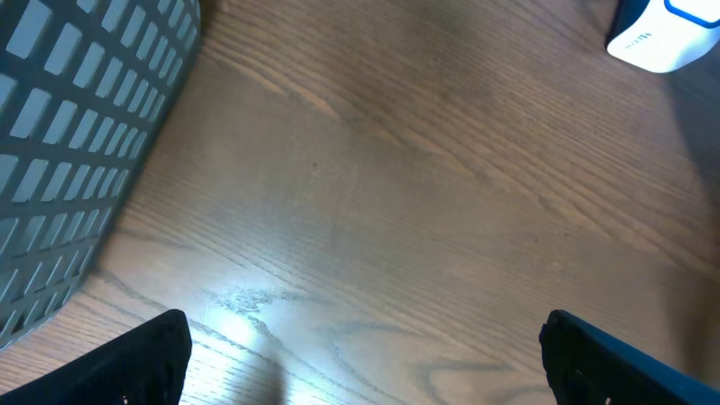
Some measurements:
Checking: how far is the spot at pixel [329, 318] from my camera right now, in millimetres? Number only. 390
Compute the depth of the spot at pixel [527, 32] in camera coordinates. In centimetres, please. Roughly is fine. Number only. 42
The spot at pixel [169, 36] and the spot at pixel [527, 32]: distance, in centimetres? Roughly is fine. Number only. 37
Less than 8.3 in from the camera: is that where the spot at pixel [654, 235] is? No.
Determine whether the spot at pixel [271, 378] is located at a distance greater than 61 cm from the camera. No.
